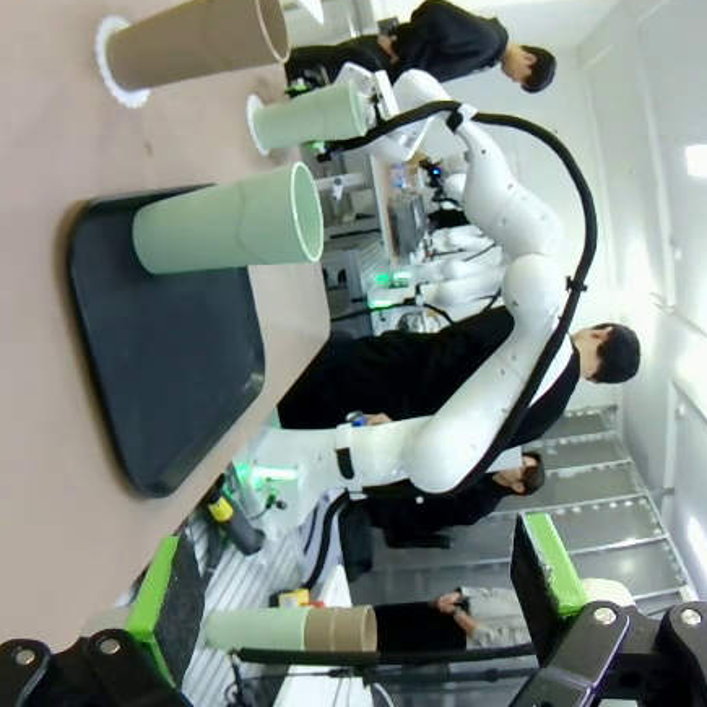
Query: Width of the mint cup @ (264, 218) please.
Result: 7.3 centimeters.
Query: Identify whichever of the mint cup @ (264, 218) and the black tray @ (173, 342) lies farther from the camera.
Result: The black tray.
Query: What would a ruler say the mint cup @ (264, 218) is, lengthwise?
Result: 17.5 centimeters.
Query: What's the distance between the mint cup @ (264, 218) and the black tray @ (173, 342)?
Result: 17.6 centimeters.
